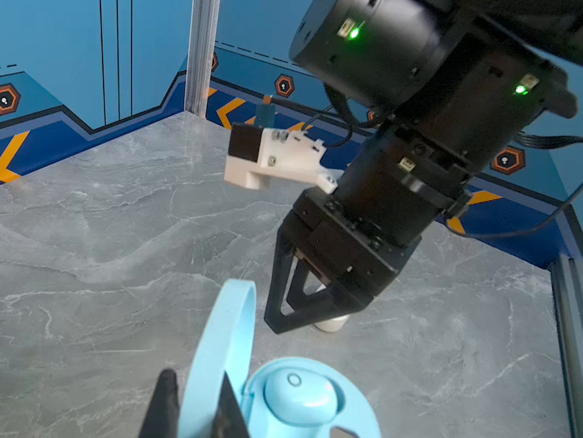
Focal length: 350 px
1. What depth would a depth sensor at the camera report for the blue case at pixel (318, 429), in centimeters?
11.4
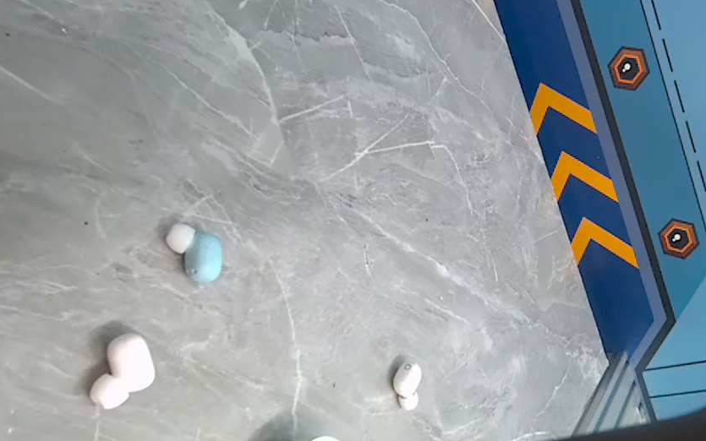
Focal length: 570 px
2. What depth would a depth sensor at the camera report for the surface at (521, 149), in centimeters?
59.0
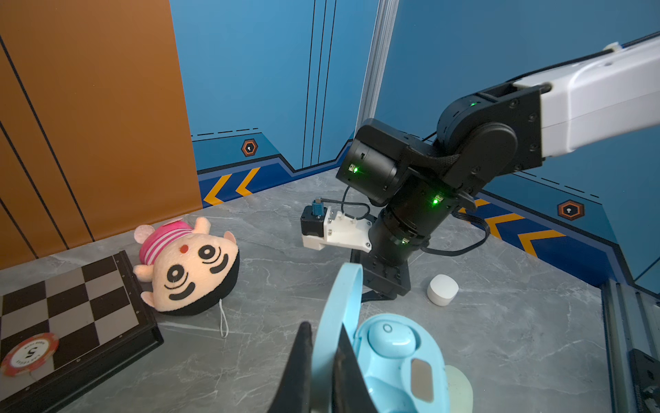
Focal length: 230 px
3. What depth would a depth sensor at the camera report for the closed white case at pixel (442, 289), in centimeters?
40.1
